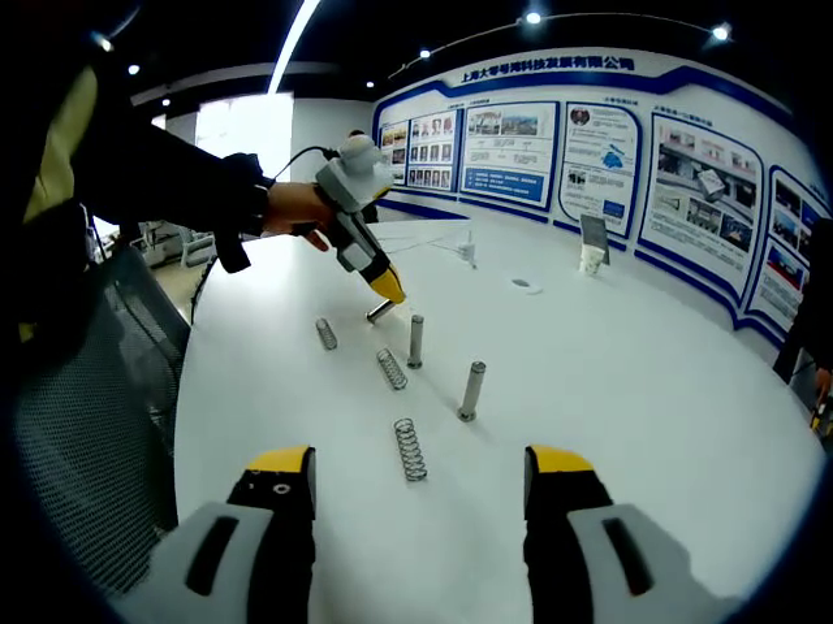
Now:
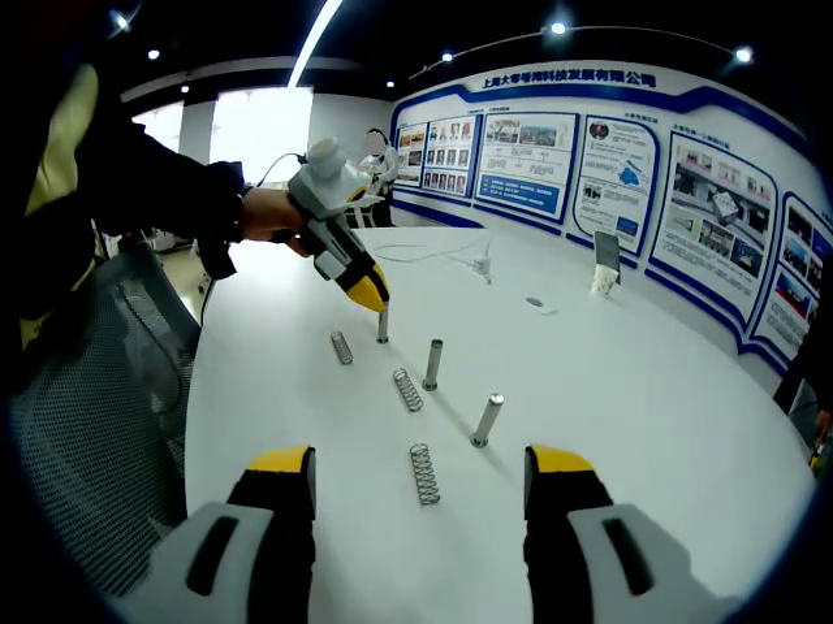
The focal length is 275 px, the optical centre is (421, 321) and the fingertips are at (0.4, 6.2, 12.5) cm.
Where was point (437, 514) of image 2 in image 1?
[425, 489]
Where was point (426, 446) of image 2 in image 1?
[411, 421]
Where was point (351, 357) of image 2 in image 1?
[336, 342]
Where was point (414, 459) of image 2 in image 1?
[399, 435]
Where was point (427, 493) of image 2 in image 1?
[413, 468]
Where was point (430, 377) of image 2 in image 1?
[414, 356]
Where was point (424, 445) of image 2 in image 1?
[409, 420]
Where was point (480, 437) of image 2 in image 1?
[467, 411]
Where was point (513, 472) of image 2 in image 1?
[500, 443]
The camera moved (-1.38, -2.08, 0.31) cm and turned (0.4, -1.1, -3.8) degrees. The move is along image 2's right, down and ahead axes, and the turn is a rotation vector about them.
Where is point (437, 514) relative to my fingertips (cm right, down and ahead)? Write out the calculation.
Match in image 1: (425, 489)
Lens distortion: too large to triangulate
Depth by eye ~ 16.4 cm
Right of the camera ~ 1.2 cm
Down from the camera ~ 14.1 cm
From the fingertips = (right, down, depth) - fingertips = (1.2, 14.1, 16.4) - (0.4, 6.2, 12.5) = (0.8, 7.9, 3.9) cm
Between the fingers? no
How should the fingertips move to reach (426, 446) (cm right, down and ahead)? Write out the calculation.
Match in image 1: (411, 421)
Lens distortion: too large to triangulate
Depth by eye ~ 20.9 cm
Right of the camera ~ 0.4 cm
Down from the camera ~ 10.3 cm
From the fingertips = (right, down, depth) - fingertips = (0.4, 10.3, 20.9) - (0.4, 6.2, 12.5) = (0.0, 4.1, 8.4) cm
Between the fingers? no
